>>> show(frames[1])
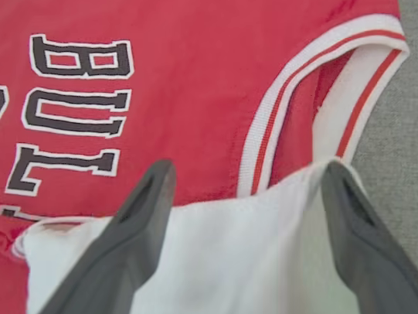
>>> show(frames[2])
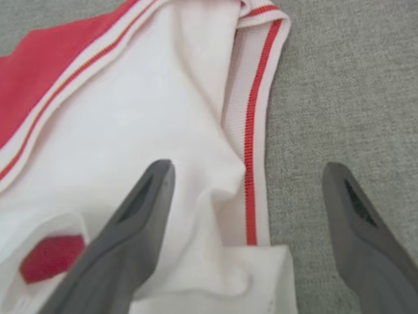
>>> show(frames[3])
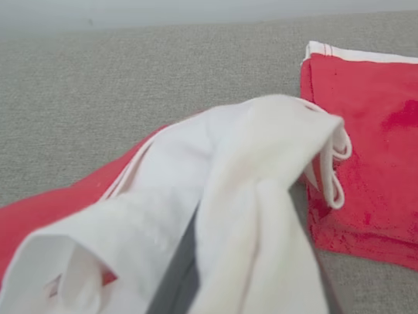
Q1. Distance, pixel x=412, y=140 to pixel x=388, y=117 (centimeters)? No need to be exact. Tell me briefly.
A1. Roughly 2 cm in a straight line.

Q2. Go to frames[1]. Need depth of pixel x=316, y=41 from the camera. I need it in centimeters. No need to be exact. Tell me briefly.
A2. 18 cm, roughly.

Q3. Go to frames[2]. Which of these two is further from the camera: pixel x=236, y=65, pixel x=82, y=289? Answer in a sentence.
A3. The farther one is pixel x=236, y=65.

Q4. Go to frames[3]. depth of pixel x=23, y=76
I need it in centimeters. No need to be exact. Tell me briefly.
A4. 38 cm or so.

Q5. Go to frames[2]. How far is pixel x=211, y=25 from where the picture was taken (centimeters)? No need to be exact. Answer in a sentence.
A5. That's 15 cm.

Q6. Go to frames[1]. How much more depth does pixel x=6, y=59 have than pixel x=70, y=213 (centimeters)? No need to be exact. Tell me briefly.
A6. Roughly 5 cm farther from the camera.

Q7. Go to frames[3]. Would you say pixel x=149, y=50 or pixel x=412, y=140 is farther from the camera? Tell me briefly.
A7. Pixel x=149, y=50.

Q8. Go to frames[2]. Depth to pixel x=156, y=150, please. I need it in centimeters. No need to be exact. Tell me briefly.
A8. Close to 14 cm.

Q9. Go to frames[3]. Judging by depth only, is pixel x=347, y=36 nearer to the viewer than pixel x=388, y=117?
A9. No.

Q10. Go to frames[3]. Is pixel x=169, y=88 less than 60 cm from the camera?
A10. Yes.

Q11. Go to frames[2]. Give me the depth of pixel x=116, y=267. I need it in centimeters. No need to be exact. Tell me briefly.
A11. Roughly 8 cm from the viewpoint.

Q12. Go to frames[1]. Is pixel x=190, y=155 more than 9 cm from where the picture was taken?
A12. Yes.

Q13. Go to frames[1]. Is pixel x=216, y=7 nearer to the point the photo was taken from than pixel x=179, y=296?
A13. No.

